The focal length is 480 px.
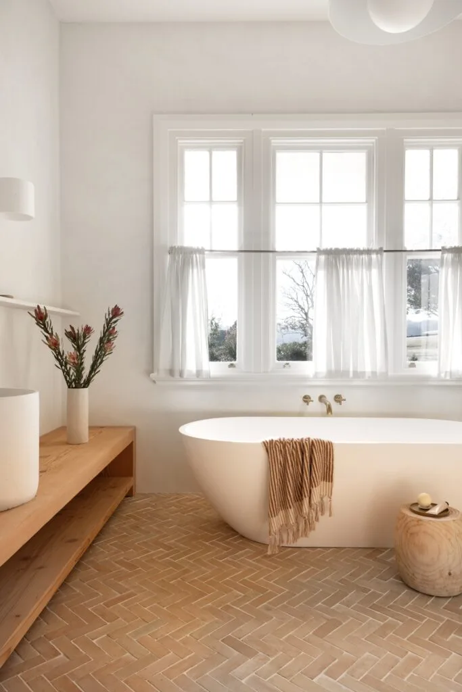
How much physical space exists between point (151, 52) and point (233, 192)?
1142mm

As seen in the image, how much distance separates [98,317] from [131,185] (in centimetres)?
99

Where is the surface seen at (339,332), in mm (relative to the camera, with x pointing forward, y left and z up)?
(3355, -754, 96)

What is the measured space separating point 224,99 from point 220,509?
9.22 ft

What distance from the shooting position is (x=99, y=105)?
3.50 metres

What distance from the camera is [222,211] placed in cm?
358

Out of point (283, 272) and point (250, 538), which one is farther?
point (283, 272)

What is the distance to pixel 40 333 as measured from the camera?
10.4 ft

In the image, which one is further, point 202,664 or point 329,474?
point 329,474

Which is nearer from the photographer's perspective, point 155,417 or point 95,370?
point 95,370

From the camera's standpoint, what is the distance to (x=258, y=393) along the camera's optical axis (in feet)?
11.6

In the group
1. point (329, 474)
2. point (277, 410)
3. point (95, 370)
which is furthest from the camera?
point (277, 410)

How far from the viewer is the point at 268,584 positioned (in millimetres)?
2264

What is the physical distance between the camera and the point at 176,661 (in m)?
1.72

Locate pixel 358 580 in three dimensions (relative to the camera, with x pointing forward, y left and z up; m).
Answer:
(2.33, -0.61, -1.12)

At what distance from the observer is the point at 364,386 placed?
348 cm

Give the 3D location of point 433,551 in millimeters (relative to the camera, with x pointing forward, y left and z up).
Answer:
(2150, -900, -911)

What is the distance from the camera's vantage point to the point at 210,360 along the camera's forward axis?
362 centimetres

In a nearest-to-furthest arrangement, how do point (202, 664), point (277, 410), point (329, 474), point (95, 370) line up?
point (202, 664), point (329, 474), point (95, 370), point (277, 410)

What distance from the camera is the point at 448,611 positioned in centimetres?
206

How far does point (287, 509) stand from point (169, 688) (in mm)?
1089

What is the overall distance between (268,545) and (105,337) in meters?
1.59

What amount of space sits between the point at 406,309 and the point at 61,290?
8.25 feet
